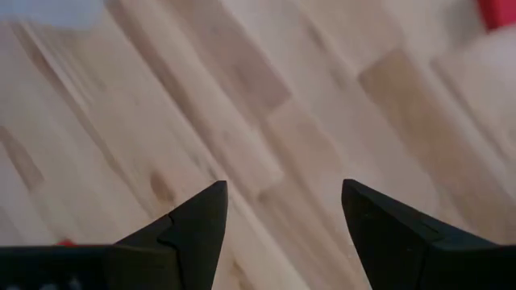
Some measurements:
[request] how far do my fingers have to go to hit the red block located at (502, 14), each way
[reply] 135 mm right / 75 mm up / 80 mm forward
